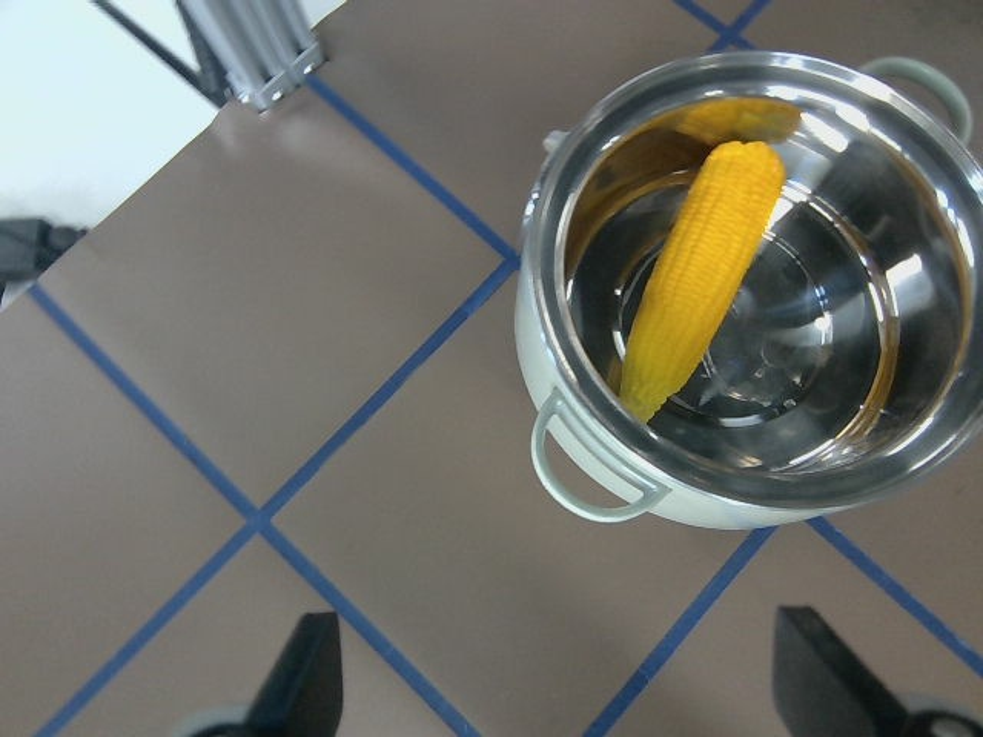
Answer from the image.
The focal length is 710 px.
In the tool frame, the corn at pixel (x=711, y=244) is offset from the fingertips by 10.4 cm right, 10.1 cm up and 23.4 cm forward.
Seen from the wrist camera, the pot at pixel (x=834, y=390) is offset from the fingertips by 18.4 cm right.
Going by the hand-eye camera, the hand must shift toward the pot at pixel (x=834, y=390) up.
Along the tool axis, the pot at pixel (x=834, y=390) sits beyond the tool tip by 25.5 cm.
